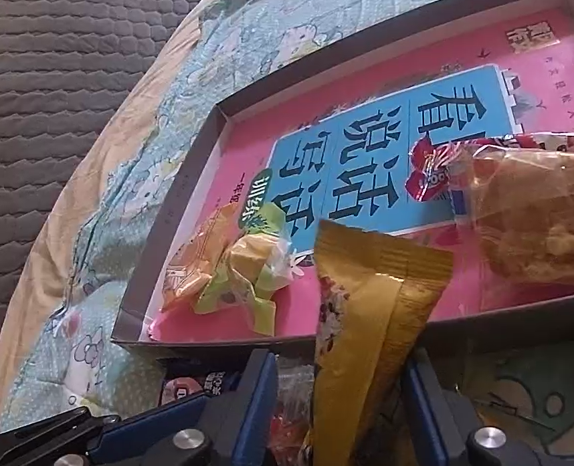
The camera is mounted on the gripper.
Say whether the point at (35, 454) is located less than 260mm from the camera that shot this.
yes
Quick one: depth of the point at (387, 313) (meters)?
0.101m
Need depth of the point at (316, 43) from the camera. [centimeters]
37.5cm
